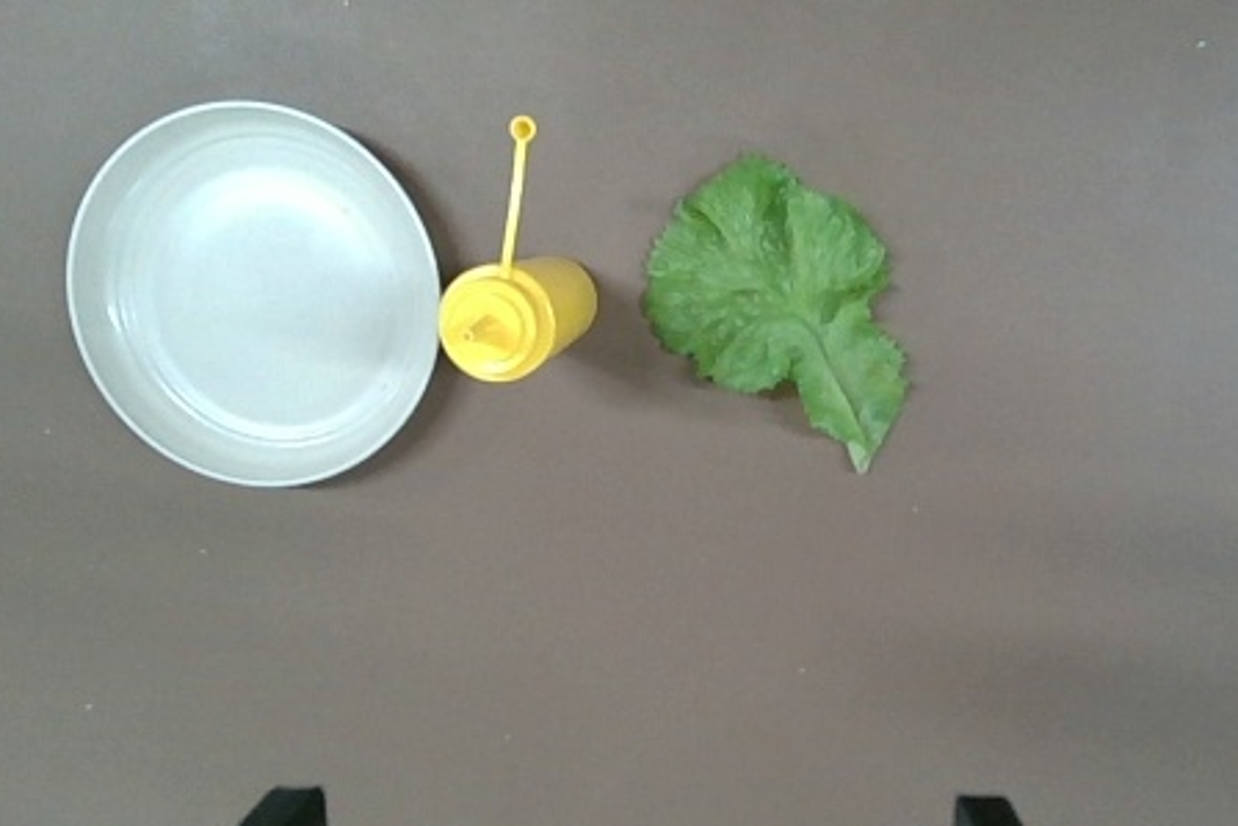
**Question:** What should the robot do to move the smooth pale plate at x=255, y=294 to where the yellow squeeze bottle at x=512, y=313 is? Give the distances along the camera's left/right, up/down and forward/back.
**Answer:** Right by 6.6 inches; down by 1.1 inches; back by 5.9 inches

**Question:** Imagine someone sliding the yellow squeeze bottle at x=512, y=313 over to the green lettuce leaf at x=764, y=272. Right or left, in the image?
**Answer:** Right

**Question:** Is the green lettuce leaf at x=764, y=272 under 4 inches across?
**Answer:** No

